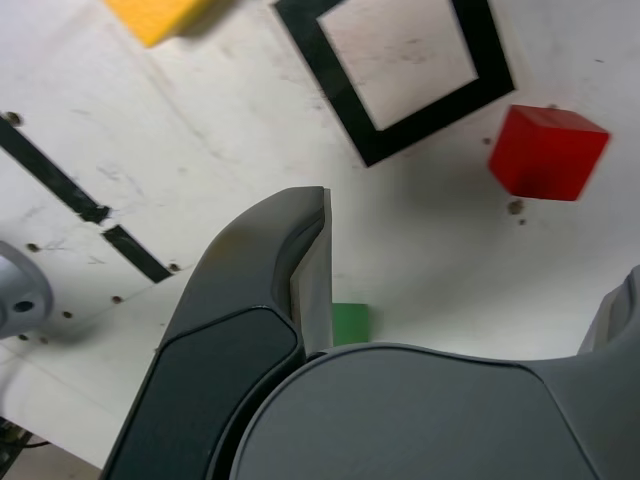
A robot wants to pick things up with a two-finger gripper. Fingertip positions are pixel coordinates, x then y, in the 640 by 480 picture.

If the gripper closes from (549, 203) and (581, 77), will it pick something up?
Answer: Yes

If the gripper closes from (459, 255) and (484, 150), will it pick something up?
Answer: No

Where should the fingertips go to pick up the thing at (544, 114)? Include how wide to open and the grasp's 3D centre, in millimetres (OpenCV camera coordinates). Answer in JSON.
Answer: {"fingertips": [[508, 203], [560, 76]], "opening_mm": 78, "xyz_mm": [127, -56, 230]}

